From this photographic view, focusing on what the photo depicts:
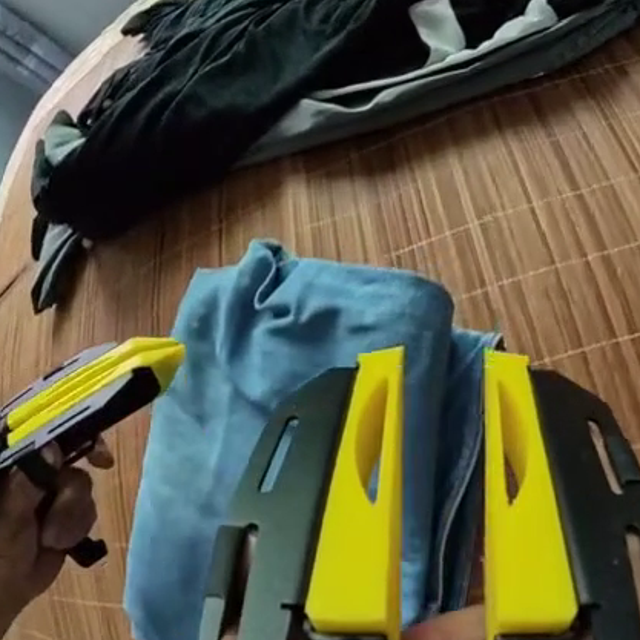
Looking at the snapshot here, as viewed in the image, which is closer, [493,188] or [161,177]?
[493,188]

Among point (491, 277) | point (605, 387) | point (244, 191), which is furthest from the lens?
point (244, 191)

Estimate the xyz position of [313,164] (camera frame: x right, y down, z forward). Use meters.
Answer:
(-0.012, -0.164, 0.450)

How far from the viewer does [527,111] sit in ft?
1.108

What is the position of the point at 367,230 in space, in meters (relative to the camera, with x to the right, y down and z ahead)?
(0.041, -0.081, 0.387)

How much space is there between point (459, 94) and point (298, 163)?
18.4cm

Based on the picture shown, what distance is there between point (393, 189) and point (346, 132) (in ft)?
0.282

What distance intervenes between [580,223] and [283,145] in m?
0.312

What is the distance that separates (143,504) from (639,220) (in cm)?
49.1

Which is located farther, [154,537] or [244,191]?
[244,191]

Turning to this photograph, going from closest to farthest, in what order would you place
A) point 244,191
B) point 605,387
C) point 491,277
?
point 605,387 < point 491,277 < point 244,191

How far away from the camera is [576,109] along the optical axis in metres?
0.312

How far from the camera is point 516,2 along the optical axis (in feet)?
1.050

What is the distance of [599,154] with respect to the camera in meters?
0.289

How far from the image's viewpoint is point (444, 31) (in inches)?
14.13

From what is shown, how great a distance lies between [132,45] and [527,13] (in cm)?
111.5

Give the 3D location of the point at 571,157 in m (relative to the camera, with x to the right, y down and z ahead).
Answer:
(0.199, -0.144, 0.302)

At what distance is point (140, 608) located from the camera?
1.077 ft

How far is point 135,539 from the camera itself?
36.4 cm

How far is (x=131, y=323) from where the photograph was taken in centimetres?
54.5

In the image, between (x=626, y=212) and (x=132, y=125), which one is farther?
(x=132, y=125)

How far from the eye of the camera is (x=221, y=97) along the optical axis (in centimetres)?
45.5

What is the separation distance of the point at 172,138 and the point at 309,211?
0.644 ft
